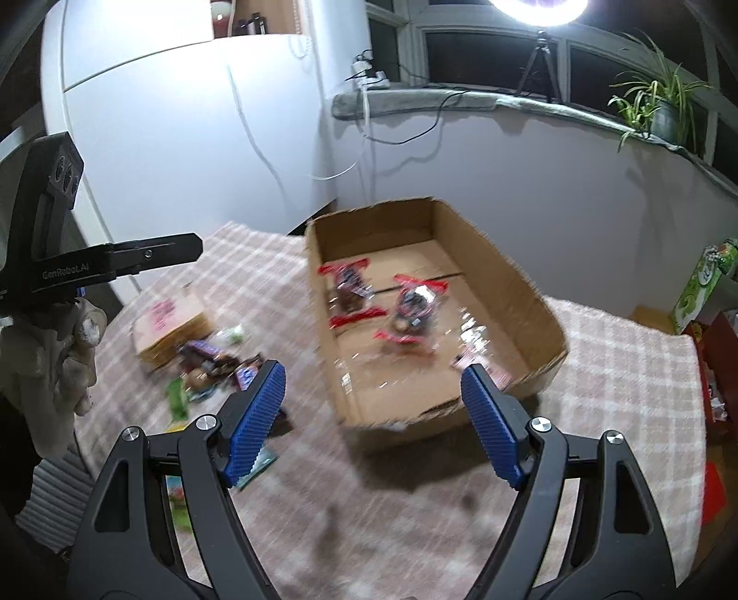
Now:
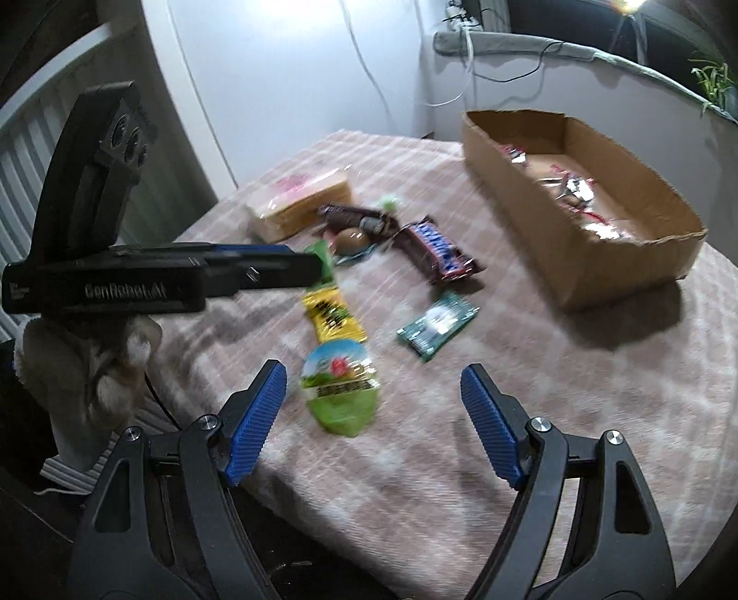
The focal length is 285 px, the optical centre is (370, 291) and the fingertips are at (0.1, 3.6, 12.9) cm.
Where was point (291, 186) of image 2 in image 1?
[162, 315]
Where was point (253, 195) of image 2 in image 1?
[132, 323]
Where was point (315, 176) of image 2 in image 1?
[180, 306]
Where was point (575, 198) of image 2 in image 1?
[405, 320]
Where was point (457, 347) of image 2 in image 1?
[261, 483]
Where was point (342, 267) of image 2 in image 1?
[193, 403]
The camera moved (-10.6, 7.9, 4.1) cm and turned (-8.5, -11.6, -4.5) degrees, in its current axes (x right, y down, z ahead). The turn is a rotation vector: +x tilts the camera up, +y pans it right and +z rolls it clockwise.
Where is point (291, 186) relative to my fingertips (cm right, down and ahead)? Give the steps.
In image 1: (162, 315)
Lens distortion: too large to triangulate
Estimated depth ~ 27.4 cm
Right of the camera ~ -8.2 cm
Down from the camera ~ -10.9 cm
Offset = (right, down, depth) - fingertips = (-8.2, -10.9, 27.4) - (0.1, 3.6, 12.9) = (-8.3, -14.5, 14.5) cm
Between the fingers? no
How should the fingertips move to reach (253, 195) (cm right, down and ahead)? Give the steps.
In image 1: (132, 323)
Lens distortion: too large to triangulate
Estimated depth ~ 28.4 cm
Right of the camera ~ -13.0 cm
Down from the camera ~ -10.6 cm
Offset = (right, down, depth) - fingertips = (-13.0, -10.6, 28.4) - (0.1, 3.6, 12.9) = (-13.1, -14.2, 15.5) cm
Between the fingers? no
